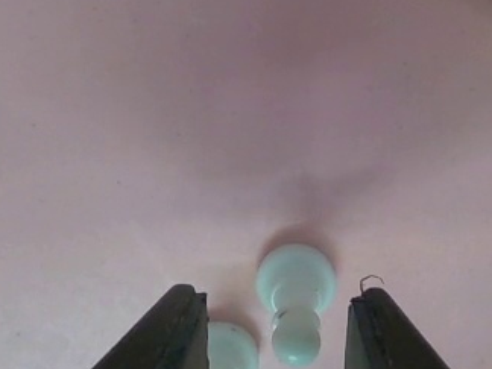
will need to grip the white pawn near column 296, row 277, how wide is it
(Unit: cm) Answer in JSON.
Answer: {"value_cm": 1.2}
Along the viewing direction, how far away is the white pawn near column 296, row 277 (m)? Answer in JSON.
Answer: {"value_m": 0.115}
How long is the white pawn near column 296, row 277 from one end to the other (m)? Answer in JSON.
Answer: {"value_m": 0.023}
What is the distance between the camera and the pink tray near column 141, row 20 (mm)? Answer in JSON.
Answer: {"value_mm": 106}
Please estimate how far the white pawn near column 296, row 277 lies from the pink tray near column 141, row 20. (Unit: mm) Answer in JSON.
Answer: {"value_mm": 56}
